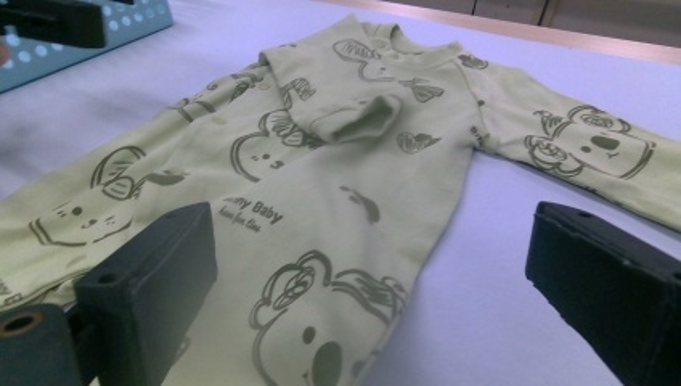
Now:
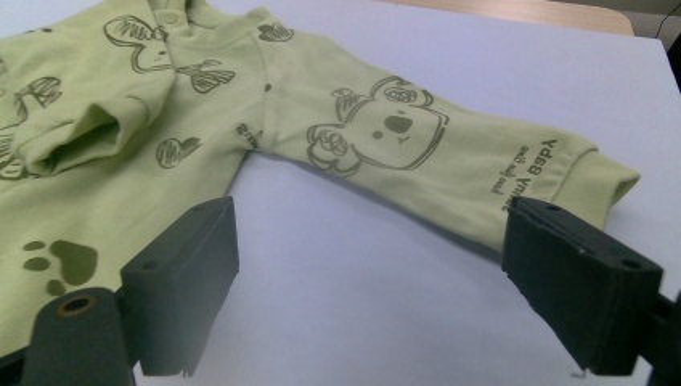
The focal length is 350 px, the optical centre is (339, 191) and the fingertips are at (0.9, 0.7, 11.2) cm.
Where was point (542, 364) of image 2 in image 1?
out of view
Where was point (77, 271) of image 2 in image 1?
[372, 212]
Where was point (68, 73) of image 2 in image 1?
[313, 77]
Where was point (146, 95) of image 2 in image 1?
[400, 96]
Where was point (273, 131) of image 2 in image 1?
[496, 135]
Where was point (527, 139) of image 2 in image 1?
out of view
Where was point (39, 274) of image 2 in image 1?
[358, 206]
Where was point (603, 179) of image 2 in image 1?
out of view
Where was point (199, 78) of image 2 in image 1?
[418, 90]
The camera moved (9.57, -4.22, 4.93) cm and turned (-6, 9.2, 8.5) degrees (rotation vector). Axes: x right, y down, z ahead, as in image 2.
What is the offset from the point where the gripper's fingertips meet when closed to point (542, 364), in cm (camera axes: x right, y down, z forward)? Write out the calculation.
Same point in image 1: out of view, so can't triangulate
Estimated depth ≈ 12.6 cm
Right of the camera = (x - centre x) × depth / focal length = (542 - 339) × 12.6 / 350 = 7.3 cm
Down from the camera = (y - centre y) × depth / focal length = (364 - 191) × 12.6 / 350 = 6.2 cm
Offset = (right, down, depth) - fingertips = (7.3, 6.2, 12.6) - (0.9, 0.7, 11.2) = (6.4, 5.5, 1.4) cm
Between the fingers? no
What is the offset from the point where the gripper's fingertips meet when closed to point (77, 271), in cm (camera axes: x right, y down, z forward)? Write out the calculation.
Same point in image 1: (372, 212)
Lens distortion: small
Corrected for the turn = (372, 212) rotated by (6, -9.2, -8.5) degrees = (316, 174)
Parallax in x = 316 - 77 = 239 px
Pixels from centre = 316 - 339 = -23 px
Depth = (focal length × move right - pixels from centre × move ahead) / parallax = (350 × 9.57 - (-23) × 4.93) / 239 = (3349.5 - (-113.39)) / 239 = 3462.89 / 239 = 14.5 cm
Right of the camera = (x - centre x) × depth / focal length = (77 - 339) × 14.5 / 350 = -10.9 cm
Down from the camera = (y - centre y) × depth / focal length = (271 - 191) × 14.5 / 350 = 3.3 cm
Offset = (right, down, depth) - fingertips = (-10.9, 3.3, 14.5) - (0.9, 0.7, 11.2) = (-11.8, 2.6, 3.3) cm
Between the fingers? no
